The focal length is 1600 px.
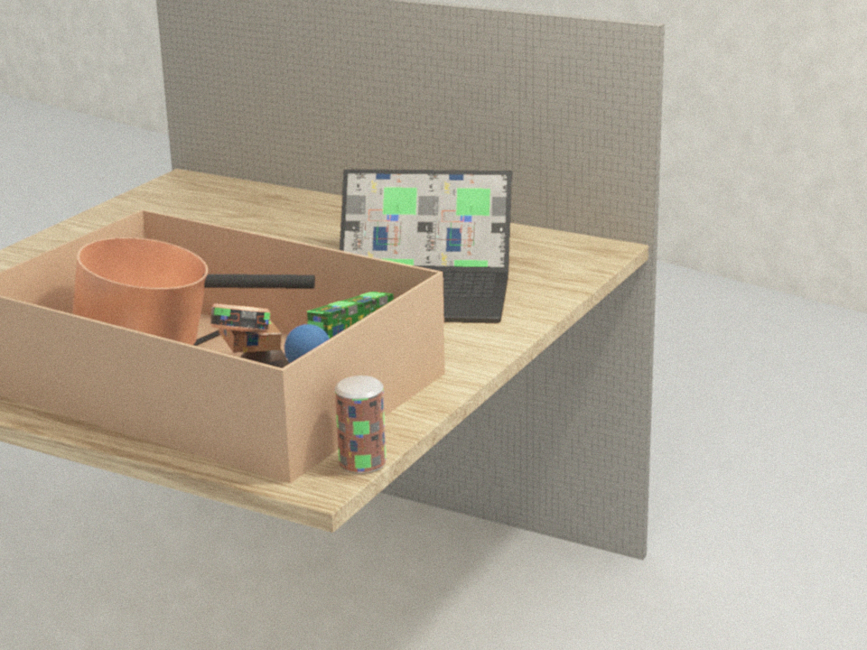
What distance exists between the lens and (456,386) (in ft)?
8.018

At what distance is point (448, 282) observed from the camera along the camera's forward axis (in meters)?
2.801

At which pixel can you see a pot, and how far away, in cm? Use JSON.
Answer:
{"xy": [155, 272], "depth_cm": 257.8}

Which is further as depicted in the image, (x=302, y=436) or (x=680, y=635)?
(x=680, y=635)

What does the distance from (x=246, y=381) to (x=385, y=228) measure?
781 millimetres

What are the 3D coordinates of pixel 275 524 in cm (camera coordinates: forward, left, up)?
(341.4, 33.6, -42.5)

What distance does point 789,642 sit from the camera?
2975 mm

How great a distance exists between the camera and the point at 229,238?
262.6 cm

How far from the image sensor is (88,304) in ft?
7.932

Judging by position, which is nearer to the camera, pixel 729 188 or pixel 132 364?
pixel 132 364

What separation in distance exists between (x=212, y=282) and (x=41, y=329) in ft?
0.899

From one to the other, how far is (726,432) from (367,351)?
5.494 feet

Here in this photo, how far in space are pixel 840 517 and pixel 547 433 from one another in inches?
26.32

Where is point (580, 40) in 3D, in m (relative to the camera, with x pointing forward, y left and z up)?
(2.894, -0.265, 0.515)

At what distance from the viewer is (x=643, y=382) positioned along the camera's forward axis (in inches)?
121.73

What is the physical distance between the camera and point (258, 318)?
231.8cm

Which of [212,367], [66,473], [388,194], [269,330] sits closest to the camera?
[212,367]

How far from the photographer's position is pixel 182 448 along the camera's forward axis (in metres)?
2.272
